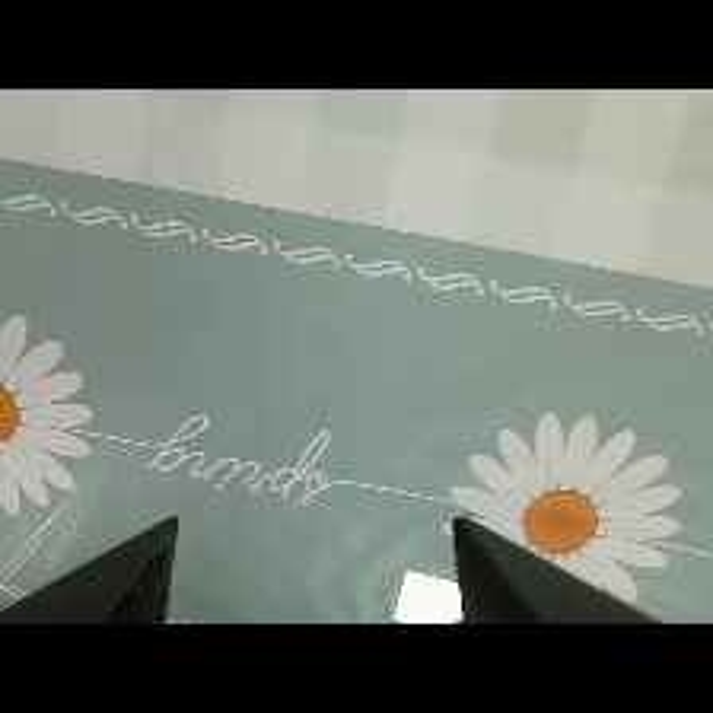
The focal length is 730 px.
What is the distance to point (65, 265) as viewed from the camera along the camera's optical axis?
37.1cm

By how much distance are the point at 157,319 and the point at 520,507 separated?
0.711ft

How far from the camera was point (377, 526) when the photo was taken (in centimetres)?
40.4

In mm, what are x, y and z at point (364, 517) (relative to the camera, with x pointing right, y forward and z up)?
(30, 403, -66)

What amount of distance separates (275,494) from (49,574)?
0.149 meters

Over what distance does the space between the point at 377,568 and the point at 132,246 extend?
219 mm

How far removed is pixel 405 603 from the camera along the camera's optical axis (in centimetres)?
41.8

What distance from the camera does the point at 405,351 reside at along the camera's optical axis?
37.1 centimetres

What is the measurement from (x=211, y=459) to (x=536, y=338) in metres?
0.182

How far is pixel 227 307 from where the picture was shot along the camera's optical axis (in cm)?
37.1

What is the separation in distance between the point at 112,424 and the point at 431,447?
0.173 m

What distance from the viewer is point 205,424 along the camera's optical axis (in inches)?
15.50

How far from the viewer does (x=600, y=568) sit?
399mm

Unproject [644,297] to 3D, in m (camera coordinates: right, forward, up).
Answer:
(0.161, 0.352, 0.048)

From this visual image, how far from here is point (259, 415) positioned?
1.277 ft

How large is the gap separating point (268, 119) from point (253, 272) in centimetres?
7.2

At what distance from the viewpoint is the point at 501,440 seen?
38.2 centimetres

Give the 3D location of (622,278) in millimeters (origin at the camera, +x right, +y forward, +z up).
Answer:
(150, 350, 57)
